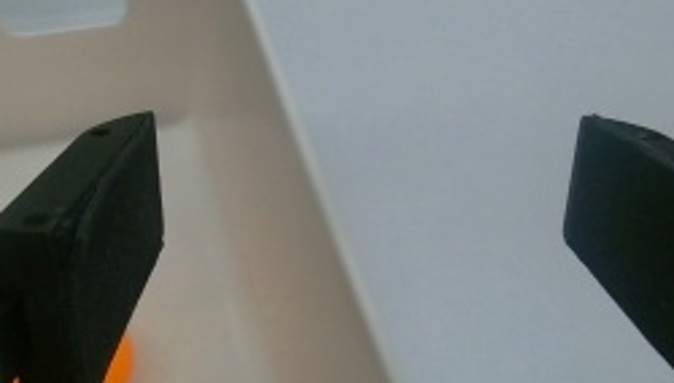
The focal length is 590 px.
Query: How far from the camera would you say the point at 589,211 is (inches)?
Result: roughly 3.8 inches
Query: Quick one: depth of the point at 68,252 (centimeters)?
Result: roughly 6.5 centimeters
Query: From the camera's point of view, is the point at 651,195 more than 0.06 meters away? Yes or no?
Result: yes
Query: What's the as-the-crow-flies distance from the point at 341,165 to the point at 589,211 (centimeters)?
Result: roughly 17.2 centimeters
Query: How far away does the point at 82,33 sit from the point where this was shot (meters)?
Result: roughly 0.193 meters
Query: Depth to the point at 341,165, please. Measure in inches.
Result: roughly 10.4 inches
